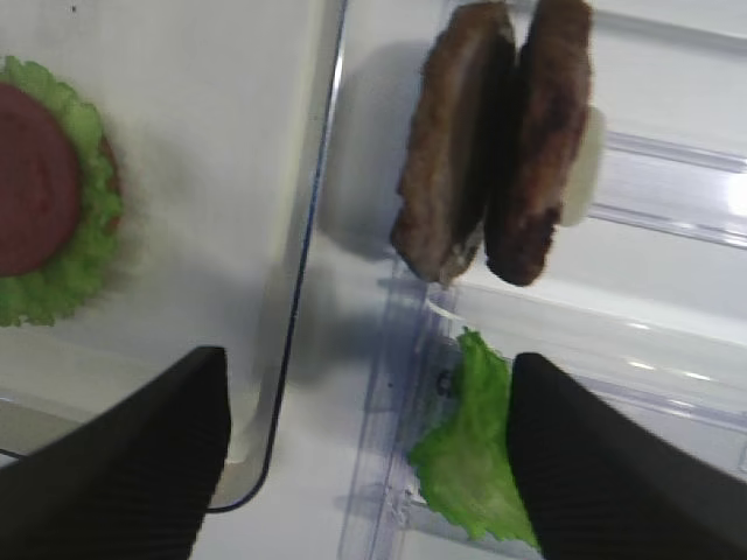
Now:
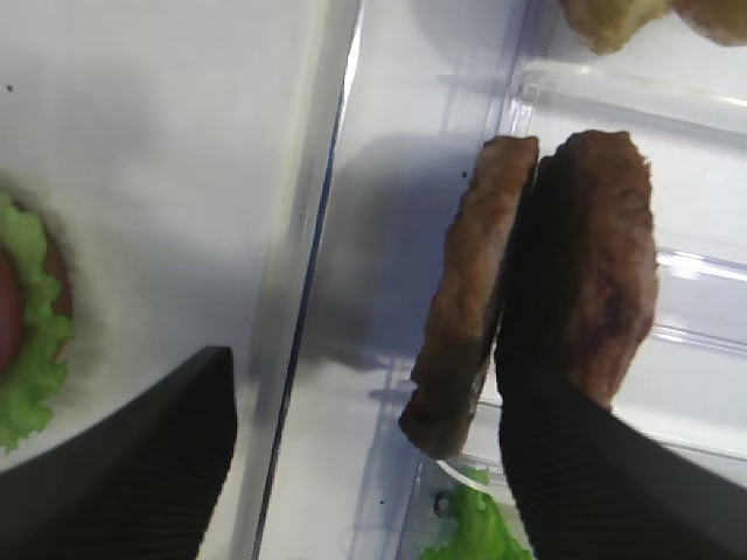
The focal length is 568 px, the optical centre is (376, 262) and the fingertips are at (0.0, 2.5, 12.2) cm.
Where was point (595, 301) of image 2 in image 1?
[541, 105]
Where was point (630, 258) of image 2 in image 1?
[567, 64]
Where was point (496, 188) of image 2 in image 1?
[462, 26]
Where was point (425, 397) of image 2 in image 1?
[407, 208]
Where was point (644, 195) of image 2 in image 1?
[582, 24]
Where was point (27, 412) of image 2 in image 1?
[82, 278]
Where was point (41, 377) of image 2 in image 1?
[95, 248]
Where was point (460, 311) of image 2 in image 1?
[432, 122]
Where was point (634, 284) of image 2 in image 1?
[570, 84]
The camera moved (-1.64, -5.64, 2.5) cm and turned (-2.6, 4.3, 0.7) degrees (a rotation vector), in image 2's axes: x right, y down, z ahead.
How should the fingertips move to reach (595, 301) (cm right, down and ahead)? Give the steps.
Match in image 1: (541, 105)
Lens distortion: small
With the camera's turn undone = (541, 105) rotated by (2.6, -4.3, -0.7) degrees = (496, 78)
Disparity in y = 78 - 301 = -223 px
Pixels from centre = 78 - 262 = -184 px
Depth = (focal length * move down - pixels from centre * move ahead) / disparity = (568 * (-5.64) - (-184) * 2.5) / (-223) = (-3203.52 - (-460)) / (-223) = -2743.52 / (-223) = 12.3 cm
Right of the camera = (x - centre x) * depth / focal length = (595 - 376) * 12.3 / 568 = 4.7 cm
Down from the camera = (y - centre y) * depth / focal length = (301 - 262) * 12.3 / 568 = 0.8 cm
From the fingertips = (right, down, depth) - fingertips = (4.7, 0.8, 12.3) - (0.0, 2.5, 12.2) = (4.7, -1.7, 0.1) cm
Would the fingertips close on that exact spot? maybe
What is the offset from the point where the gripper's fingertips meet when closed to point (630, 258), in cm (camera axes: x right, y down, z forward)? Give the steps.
Match in image 1: (567, 64)
Lens distortion: small
With the camera's turn undone = (567, 64) rotated by (2.6, -4.3, -0.7) degrees = (521, 37)
Disparity in y = 37 - 258 = -221 px
Pixels from centre = 37 - 262 = -225 px
Depth = (focal length * move down - pixels from centre * move ahead) / disparity = (568 * (-5.64) - (-225) * 2.5) / (-221) = (-3203.52 - (-562.5)) / (-221) = -2641.02 / (-221) = 12.0 cm
Right of the camera = (x - centre x) * depth / focal length = (630 - 376) * 12.0 / 568 = 5.4 cm
Down from the camera = (y - centre y) * depth / focal length = (258 - 262) * 12.0 / 568 = -0.1 cm
From the fingertips = (right, down, depth) - fingertips = (5.4, -0.1, 12.0) - (0.0, 2.5, 12.2) = (5.4, -2.6, -0.2) cm
Would the fingertips close on that exact spot? no
